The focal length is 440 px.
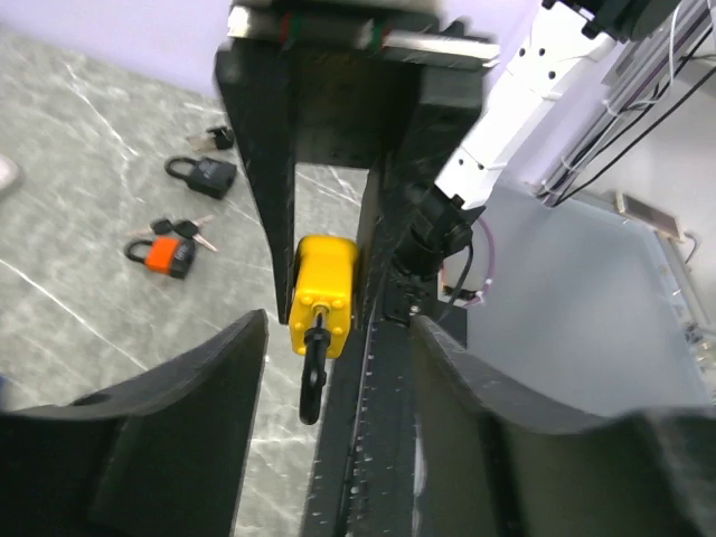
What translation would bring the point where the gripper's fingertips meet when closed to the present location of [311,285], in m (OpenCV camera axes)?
(-0.012, -0.012, 0.026)

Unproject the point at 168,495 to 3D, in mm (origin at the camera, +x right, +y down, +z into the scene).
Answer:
(-32, 39, 75)

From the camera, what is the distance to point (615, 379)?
1.906 ft

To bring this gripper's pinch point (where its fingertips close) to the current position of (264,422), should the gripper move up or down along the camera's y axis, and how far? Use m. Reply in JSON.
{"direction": "down", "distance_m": 0.129}

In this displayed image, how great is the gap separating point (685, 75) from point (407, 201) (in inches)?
26.53

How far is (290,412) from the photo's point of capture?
437mm

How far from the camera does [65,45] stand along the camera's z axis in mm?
725

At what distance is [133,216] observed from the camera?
0.53 meters

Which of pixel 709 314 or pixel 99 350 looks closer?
pixel 99 350

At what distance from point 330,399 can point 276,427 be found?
6.3 cm

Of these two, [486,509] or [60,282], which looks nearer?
[486,509]

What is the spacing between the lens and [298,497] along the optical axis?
392 mm

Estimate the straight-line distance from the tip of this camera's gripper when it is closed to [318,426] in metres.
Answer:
0.32

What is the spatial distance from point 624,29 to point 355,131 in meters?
0.31

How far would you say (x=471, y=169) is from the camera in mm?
450

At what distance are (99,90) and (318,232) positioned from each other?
401 millimetres

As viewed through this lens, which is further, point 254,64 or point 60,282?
point 60,282

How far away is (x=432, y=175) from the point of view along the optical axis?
155mm

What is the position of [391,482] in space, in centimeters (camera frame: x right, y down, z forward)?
(3.3, 20.4, 42.0)

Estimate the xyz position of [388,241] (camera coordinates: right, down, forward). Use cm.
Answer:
(1.3, -1.2, 17.6)

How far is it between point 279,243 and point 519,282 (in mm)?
543

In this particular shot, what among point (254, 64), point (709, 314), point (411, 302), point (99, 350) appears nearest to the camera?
point (254, 64)

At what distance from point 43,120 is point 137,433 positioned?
26.90 inches

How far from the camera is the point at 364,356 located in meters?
0.50

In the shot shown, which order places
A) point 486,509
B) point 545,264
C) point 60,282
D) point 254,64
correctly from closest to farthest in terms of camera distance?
1. point 486,509
2. point 254,64
3. point 60,282
4. point 545,264

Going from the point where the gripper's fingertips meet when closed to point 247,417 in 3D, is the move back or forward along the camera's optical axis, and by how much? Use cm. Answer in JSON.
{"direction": "back", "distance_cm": 2.4}

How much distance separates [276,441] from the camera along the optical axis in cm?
41.6
